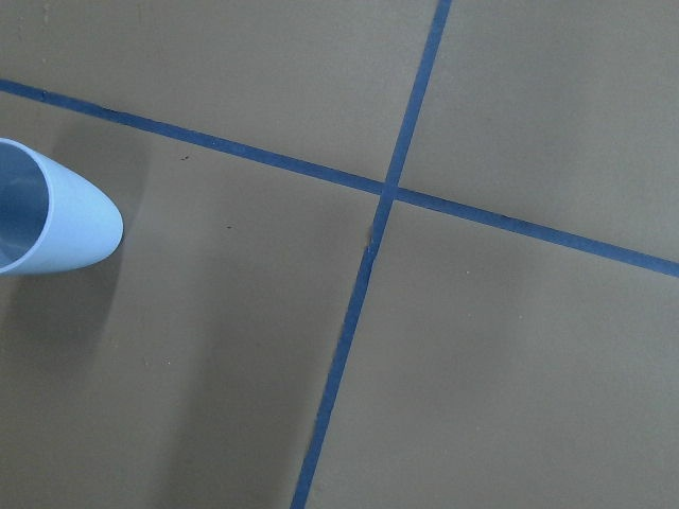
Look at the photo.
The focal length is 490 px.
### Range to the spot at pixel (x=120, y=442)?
Roughly 36.6 cm from the viewpoint.

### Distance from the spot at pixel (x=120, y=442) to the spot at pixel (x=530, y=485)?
roughly 30.1 cm

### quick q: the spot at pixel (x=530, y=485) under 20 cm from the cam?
Nope

